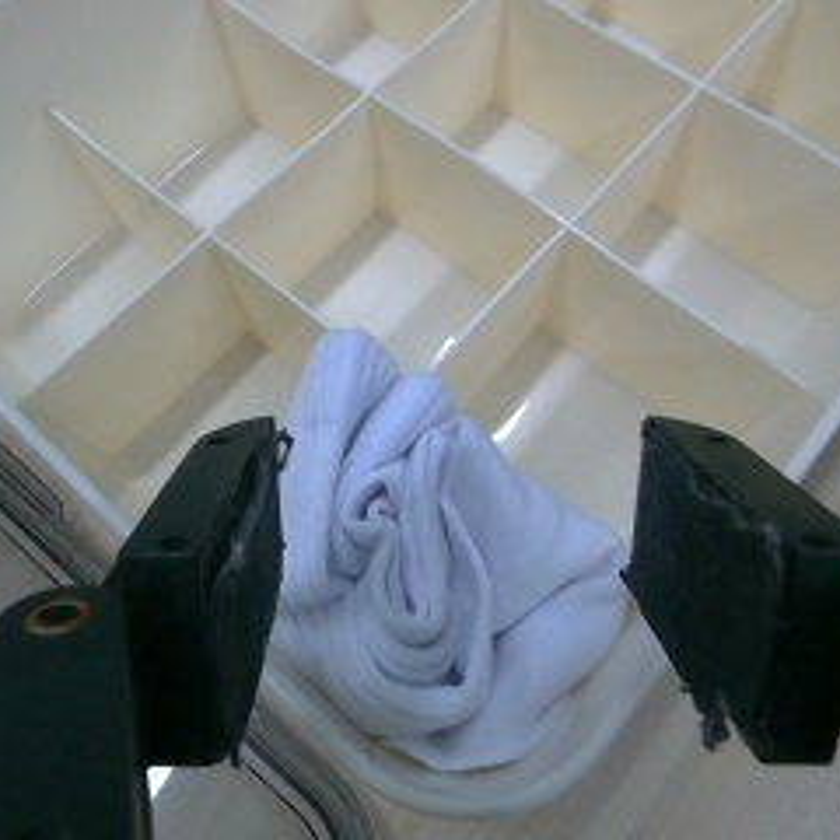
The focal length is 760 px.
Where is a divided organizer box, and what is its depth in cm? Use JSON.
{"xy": [302, 190], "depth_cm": 19.9}
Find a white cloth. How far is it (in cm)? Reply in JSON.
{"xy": [453, 596], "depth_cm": 13.7}
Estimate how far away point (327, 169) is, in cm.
20.2
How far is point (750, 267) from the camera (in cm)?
22.9
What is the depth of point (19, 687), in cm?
6.0
